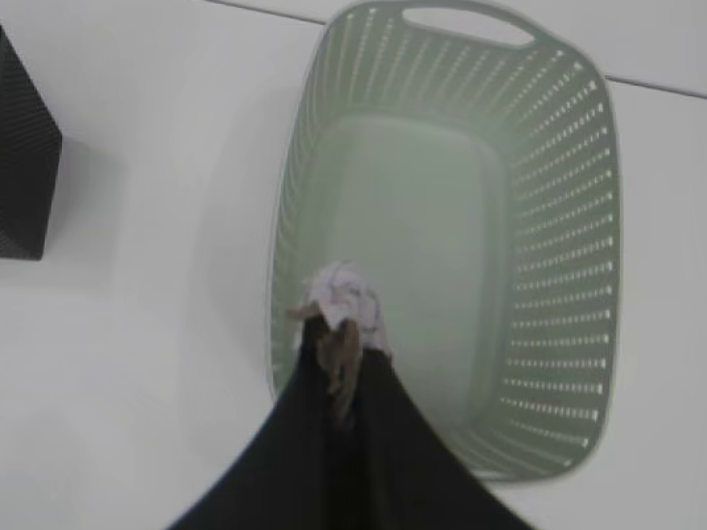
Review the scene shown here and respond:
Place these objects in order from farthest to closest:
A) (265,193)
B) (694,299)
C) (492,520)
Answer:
1. (694,299)
2. (265,193)
3. (492,520)

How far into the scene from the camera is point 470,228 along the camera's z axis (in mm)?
383

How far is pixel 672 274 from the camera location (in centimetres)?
40.4

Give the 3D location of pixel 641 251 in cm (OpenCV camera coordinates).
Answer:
(17.7, -0.9, 40.3)

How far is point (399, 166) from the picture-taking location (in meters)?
0.382

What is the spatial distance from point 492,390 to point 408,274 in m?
0.078

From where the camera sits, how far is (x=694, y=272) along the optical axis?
0.407m

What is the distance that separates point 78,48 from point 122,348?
17.2 centimetres

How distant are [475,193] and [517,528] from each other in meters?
0.332

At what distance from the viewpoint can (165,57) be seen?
0.370 metres

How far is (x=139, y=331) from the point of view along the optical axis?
0.337m

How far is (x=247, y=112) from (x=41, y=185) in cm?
11.8

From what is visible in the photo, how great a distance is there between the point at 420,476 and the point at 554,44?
0.291m

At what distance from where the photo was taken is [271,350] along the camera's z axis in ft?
0.856

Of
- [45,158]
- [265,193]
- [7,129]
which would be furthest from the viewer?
[265,193]

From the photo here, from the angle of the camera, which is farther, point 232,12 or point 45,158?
point 232,12

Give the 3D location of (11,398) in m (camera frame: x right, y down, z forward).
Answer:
(-0.167, 0.065, 0.319)

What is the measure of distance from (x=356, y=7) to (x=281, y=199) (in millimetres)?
102

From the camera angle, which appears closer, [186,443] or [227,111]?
[186,443]

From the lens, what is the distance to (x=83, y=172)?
0.348 metres

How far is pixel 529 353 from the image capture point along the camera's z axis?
350mm

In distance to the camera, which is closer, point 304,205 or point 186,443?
point 186,443

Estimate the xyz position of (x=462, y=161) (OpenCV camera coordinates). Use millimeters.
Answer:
(66, -63, 391)
